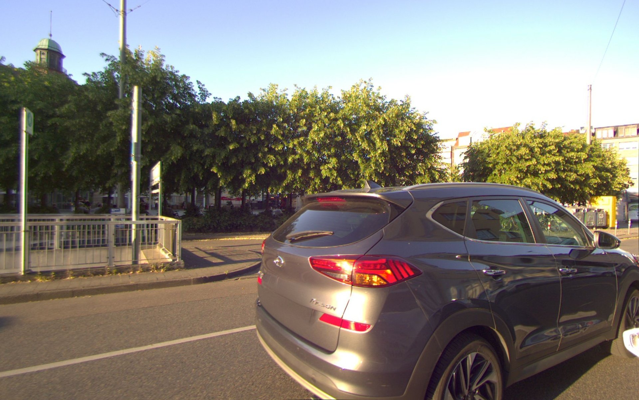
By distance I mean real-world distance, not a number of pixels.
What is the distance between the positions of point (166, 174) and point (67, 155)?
3807 mm

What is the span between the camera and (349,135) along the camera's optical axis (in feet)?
57.8

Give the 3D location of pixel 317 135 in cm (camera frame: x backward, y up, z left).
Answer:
(-1648, 323, 22)

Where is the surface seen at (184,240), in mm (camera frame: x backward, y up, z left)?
(-13372, -1505, 5619)

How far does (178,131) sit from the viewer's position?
15882 mm

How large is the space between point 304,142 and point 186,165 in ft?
19.3

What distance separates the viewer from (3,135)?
13288 millimetres

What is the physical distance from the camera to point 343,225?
6.29 feet

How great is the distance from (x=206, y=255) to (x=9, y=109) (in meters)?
12.7

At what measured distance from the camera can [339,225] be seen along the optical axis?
1.90m

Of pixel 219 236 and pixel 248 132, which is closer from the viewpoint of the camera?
pixel 219 236

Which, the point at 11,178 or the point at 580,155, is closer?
the point at 11,178

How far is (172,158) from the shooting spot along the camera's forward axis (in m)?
14.6

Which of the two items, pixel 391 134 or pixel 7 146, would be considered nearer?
pixel 7 146

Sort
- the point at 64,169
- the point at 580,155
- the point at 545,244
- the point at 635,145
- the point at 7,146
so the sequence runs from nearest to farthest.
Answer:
the point at 545,244 < the point at 7,146 < the point at 64,169 < the point at 580,155 < the point at 635,145

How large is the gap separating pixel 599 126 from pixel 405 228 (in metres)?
96.4

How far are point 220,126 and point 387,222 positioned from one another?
15051 millimetres

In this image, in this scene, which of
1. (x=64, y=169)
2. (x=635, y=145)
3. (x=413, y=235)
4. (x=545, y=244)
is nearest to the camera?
(x=413, y=235)

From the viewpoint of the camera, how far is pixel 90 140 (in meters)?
14.5

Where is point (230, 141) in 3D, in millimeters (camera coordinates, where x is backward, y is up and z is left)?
(-15455, 2749, 4304)

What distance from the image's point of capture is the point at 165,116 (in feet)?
48.1

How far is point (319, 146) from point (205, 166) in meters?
5.87

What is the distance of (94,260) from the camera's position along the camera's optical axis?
995 centimetres
